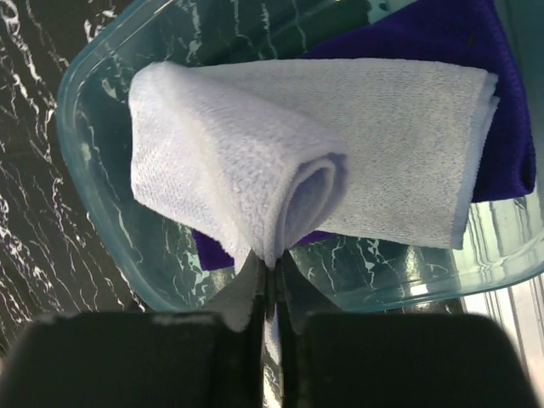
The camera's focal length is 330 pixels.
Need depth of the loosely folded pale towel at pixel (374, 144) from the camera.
Around 0.214 m.
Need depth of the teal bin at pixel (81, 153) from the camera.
Around 0.294 m.
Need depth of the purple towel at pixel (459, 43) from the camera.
Around 0.192 m.
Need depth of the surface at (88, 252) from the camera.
Around 0.454 m.
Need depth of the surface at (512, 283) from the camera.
Around 0.261 m.
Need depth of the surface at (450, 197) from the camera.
Around 0.211 m.
